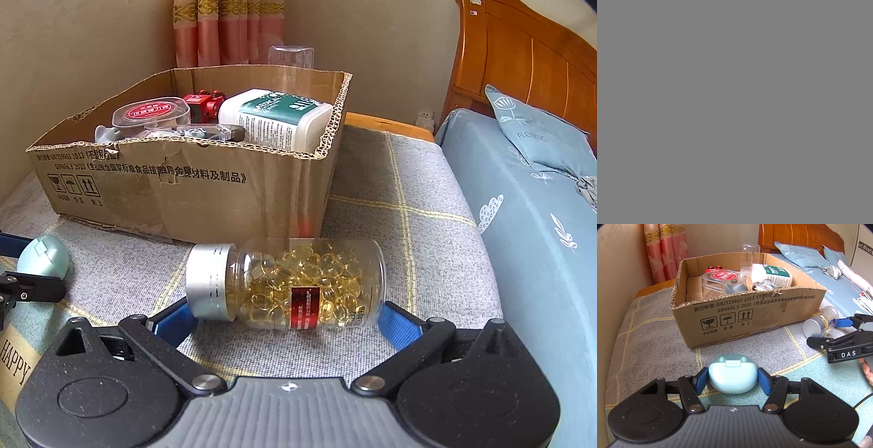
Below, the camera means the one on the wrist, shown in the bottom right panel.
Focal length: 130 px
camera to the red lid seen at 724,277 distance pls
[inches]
7.7
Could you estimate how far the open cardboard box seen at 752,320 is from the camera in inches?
7.0
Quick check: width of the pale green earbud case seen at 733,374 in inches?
2.1
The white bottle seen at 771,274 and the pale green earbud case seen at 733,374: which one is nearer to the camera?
pale green earbud case
